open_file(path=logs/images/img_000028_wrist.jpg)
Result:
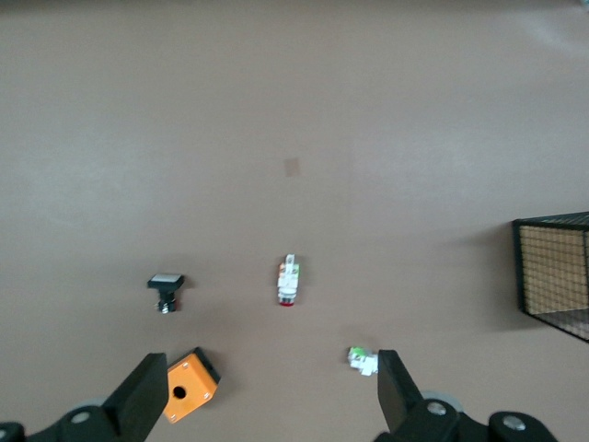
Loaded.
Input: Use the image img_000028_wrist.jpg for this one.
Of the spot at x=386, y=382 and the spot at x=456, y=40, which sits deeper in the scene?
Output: spot at x=456, y=40
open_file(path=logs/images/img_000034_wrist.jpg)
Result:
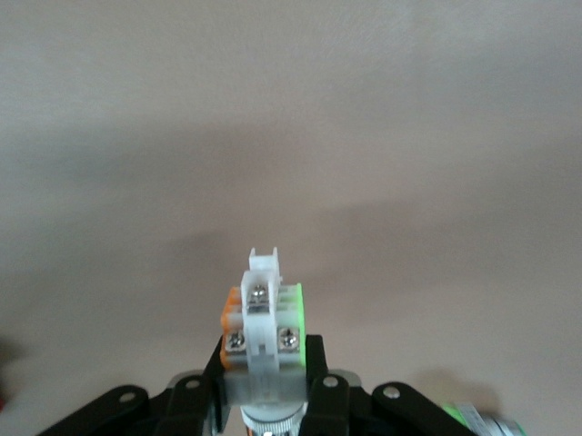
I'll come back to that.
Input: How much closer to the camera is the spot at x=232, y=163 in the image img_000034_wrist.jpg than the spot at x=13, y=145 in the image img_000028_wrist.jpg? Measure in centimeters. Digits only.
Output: 40.5
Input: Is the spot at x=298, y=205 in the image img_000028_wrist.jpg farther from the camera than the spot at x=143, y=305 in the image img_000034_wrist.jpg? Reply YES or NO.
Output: YES.
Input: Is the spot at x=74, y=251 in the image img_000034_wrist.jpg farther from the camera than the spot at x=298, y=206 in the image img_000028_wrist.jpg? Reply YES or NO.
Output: NO.
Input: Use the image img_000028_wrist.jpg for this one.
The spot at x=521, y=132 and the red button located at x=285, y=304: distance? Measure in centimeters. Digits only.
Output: 48.0
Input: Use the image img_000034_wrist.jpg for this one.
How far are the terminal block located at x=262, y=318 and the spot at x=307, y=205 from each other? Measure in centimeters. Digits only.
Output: 9.4
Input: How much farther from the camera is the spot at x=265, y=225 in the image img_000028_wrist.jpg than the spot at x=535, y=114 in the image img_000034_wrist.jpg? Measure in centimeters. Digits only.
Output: 40.9
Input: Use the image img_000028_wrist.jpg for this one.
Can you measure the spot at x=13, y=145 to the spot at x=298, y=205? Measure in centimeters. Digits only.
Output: 49.1
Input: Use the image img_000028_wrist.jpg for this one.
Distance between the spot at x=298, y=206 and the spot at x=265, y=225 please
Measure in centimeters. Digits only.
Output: 6.3
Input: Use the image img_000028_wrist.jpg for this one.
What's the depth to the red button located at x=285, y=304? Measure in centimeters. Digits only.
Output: 57.8
